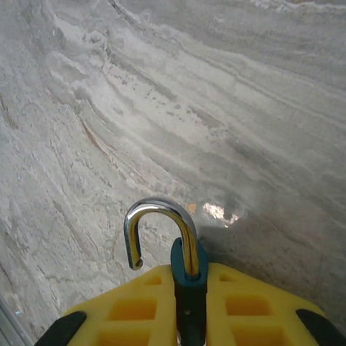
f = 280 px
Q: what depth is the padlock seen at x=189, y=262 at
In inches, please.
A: around 3.3 in
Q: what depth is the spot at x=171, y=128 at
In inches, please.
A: around 4.1 in
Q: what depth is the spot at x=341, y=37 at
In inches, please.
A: around 2.5 in
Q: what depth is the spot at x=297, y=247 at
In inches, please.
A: around 3.1 in
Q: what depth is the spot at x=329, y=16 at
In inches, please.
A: around 2.6 in
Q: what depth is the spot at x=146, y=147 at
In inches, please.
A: around 4.5 in
